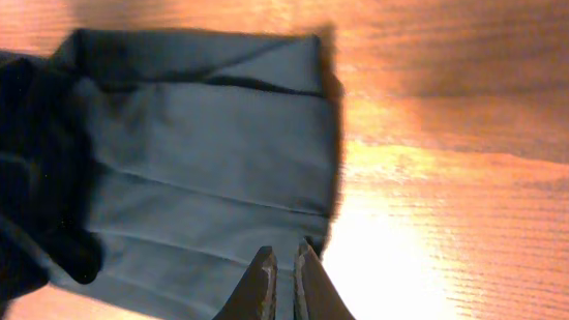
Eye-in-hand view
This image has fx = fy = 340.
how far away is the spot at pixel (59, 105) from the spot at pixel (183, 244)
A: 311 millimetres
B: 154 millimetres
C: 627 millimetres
B

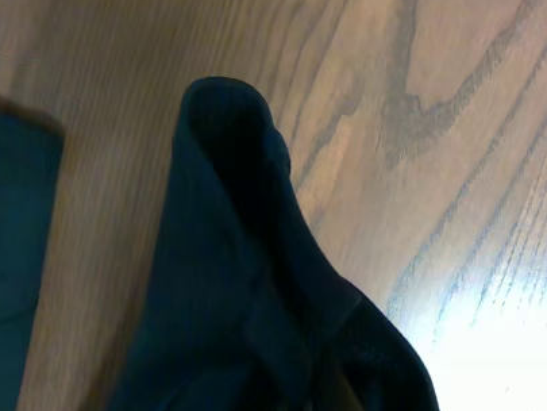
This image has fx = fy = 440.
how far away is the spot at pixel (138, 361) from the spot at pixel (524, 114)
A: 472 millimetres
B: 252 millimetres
B

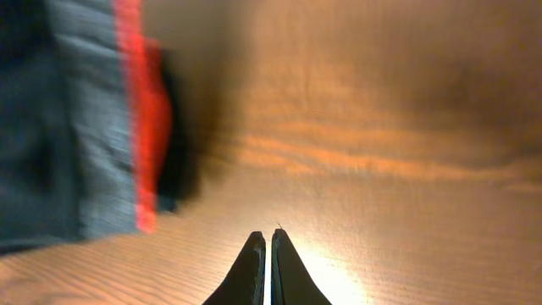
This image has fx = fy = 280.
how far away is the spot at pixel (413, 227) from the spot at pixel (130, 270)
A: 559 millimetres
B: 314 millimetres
B

